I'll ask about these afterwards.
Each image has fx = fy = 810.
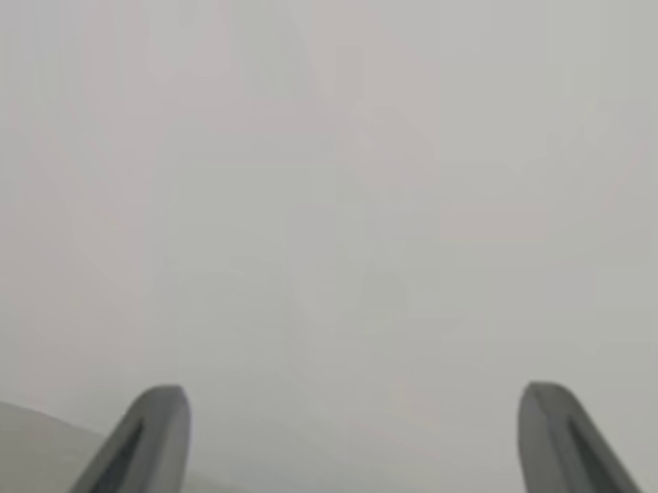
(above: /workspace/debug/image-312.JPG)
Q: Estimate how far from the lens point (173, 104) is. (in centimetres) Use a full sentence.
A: Point (173, 104) is at a depth of 58 cm.
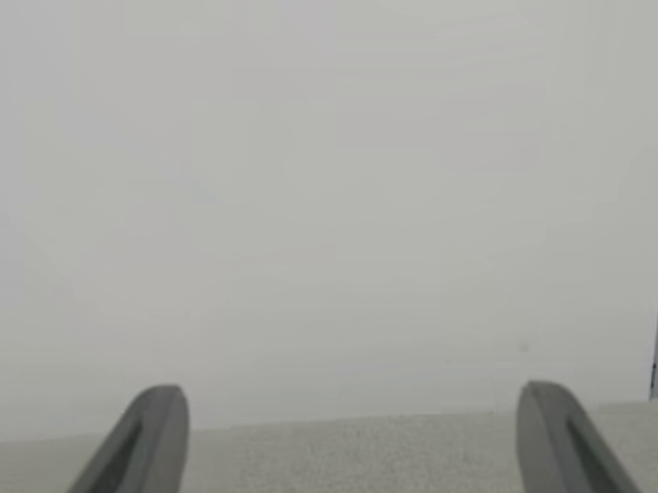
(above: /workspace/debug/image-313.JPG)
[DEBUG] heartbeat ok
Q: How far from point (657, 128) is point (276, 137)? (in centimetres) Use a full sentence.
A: Between point (276, 137) and point (657, 128), the distance is 26 cm.
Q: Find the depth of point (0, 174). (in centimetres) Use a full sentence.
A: In this image, the depth of point (0, 174) is roughly 58 cm.
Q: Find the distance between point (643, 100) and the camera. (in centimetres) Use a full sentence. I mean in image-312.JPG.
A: Seen from the camera, point (643, 100) lies at a depth of 42 cm.
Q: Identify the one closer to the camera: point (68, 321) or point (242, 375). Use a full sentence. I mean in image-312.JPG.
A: In the depth comparison of point (68, 321) and point (242, 375), the closer one is point (242, 375).
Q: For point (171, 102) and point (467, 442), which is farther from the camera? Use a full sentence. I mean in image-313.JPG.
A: When point (171, 102) and point (467, 442) are compared by camera distance, the farther is point (171, 102).
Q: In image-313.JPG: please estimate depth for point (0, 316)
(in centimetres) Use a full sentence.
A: Point (0, 316) sits 61 cm from the camera.
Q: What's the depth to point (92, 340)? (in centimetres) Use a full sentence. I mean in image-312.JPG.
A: The scene depth at point (92, 340) is 70 cm.
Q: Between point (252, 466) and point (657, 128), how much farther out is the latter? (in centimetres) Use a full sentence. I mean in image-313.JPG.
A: The front-to-back separation from point (252, 466) back to point (657, 128) is 13 cm.
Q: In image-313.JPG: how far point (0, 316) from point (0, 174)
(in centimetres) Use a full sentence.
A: The real-world distance between point (0, 316) and point (0, 174) is approximately 11 cm.
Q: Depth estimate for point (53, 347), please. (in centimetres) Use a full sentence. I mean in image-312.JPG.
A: The camera is separated from point (53, 347) by 73 cm.
